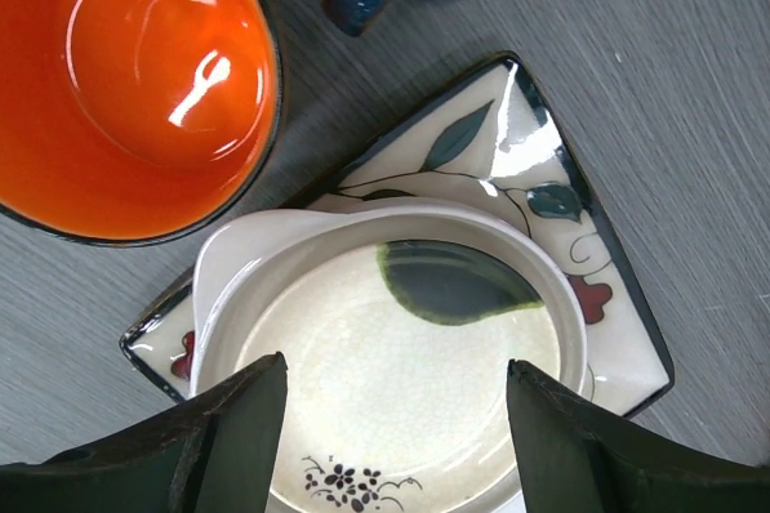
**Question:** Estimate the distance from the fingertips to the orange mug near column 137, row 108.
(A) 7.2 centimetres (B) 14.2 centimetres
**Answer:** B

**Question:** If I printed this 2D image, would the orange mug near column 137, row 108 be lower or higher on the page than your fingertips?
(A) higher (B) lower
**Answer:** A

